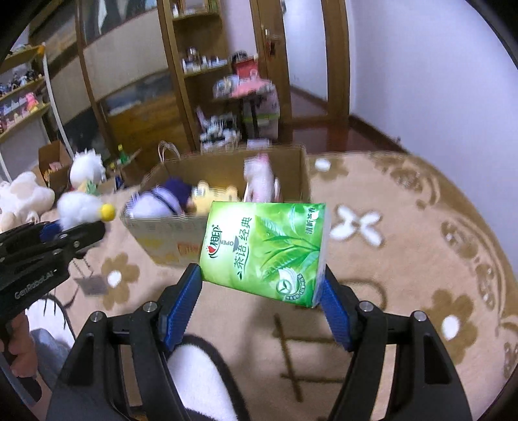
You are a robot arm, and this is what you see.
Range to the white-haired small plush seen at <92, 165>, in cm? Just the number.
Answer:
77.1
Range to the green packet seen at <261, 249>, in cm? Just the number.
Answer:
10.1
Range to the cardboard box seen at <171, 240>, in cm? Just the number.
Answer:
23.1
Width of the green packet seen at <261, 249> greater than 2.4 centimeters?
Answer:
Yes
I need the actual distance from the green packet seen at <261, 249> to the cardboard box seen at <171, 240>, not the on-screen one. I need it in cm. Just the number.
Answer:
17.1
